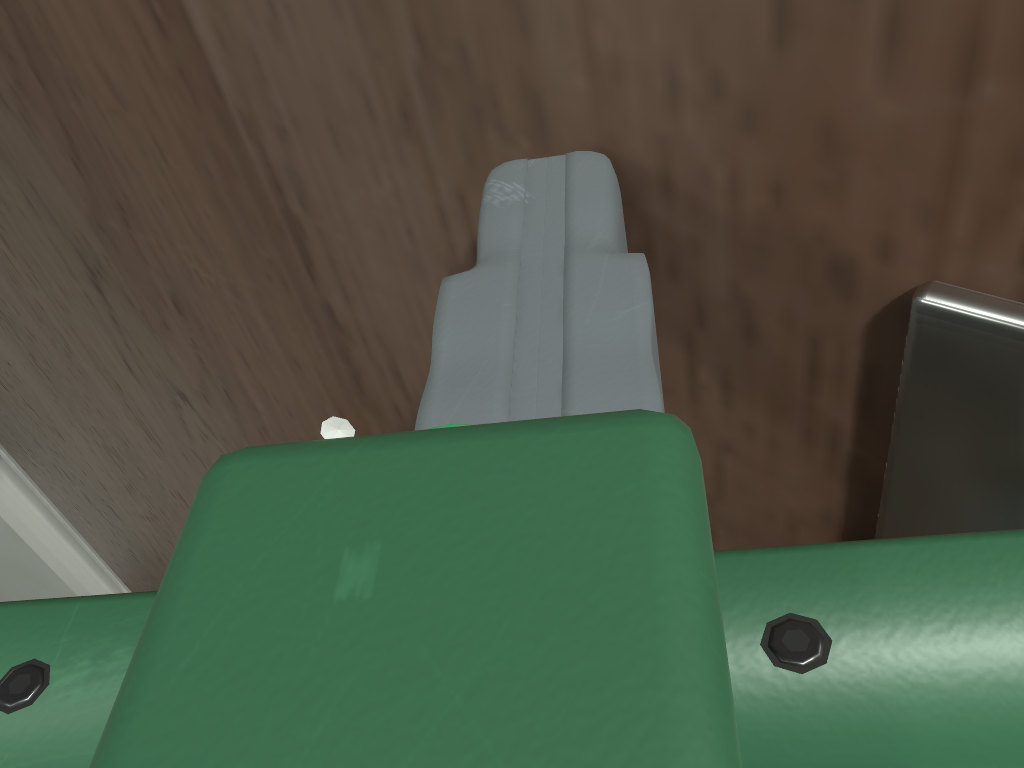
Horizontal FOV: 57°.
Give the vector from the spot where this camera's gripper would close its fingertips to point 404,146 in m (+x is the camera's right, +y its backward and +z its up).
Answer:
(-0.028, -0.020, 0.019)

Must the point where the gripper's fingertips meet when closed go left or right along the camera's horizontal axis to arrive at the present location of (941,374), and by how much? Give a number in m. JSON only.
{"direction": "right", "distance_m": 0.051}

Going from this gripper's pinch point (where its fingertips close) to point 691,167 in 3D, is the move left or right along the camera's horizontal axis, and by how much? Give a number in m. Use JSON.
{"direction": "right", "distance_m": 0.018}

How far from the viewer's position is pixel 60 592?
1011mm

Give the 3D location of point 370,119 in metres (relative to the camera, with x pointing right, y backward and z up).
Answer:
(-0.026, -0.177, 0.049)

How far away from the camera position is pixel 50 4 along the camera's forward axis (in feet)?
0.722

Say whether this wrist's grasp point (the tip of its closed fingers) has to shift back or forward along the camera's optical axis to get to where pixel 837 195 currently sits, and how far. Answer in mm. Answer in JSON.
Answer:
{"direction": "back", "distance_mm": 30}

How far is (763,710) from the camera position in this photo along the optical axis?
64mm

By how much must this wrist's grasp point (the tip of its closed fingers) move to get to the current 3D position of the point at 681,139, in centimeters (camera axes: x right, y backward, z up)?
(1.6, 2.0, 1.0)

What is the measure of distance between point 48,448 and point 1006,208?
0.661 metres

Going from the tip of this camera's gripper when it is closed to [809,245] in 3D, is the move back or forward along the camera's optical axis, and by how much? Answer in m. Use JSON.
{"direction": "back", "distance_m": 0.021}

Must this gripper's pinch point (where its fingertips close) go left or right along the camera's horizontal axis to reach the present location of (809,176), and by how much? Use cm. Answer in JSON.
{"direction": "right", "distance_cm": 3.2}

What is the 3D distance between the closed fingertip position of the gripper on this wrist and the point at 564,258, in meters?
0.033

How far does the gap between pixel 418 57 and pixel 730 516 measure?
10.9 cm

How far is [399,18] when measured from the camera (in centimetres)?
15.4

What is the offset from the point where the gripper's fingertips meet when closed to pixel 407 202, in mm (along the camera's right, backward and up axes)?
(-29, -32, 11)

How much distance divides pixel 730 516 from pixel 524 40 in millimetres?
105

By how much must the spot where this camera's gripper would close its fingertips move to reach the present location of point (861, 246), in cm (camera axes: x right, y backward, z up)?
(4.0, 2.6, -0.7)

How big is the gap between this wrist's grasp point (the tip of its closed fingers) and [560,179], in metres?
0.016

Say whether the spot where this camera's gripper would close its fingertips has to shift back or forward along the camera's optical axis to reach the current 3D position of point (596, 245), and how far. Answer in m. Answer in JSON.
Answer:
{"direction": "back", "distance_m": 0.030}
